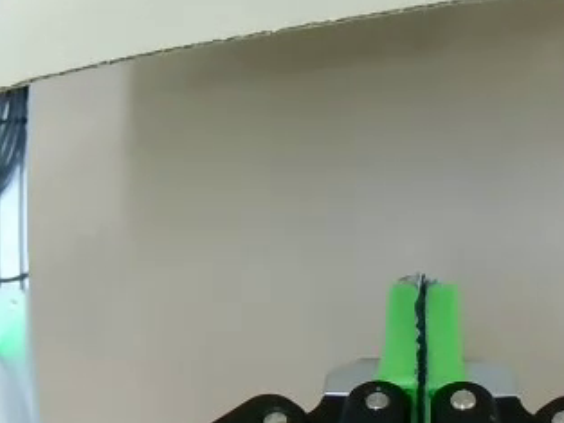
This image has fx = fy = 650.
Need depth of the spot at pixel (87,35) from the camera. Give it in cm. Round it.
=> 20 centimetres.
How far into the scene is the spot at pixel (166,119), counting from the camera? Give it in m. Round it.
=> 0.36 metres.
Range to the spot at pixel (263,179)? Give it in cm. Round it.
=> 34 centimetres.
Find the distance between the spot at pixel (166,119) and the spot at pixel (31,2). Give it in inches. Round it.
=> 6 inches.
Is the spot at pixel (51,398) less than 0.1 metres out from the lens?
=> No.
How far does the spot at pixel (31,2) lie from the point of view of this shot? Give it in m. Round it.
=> 0.23 metres.
